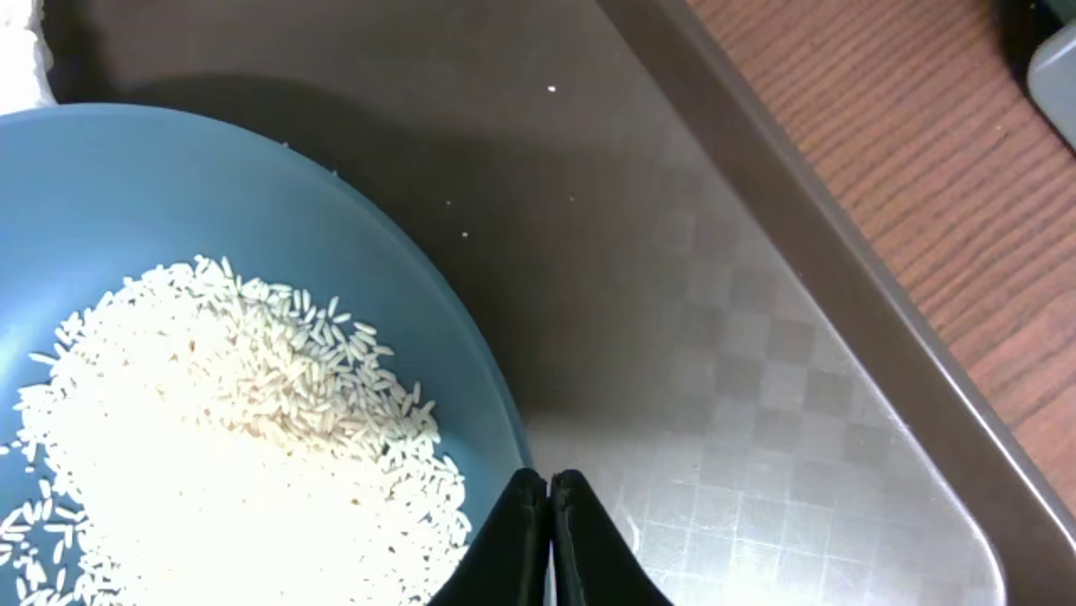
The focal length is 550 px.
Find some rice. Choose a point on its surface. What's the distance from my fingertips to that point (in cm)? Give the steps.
Where the fingertips would meet: at (537, 498), depth ≈ 9.5 cm
Rice: at (247, 485), depth ≈ 15.5 cm
Ahead = object depth − fingertip depth = 15.5 − 9.5 = 6.0 cm
Right of the fingertips ≈ -8.3 cm
Down from the fingertips ≈ 1.8 cm
Total distance = √(ahead² + right² + down²) = √(6.0² + (-8.3)² + 1.8²) = 10.4 cm
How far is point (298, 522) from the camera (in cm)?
15.4
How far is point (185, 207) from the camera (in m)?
0.147
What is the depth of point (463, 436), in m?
0.149
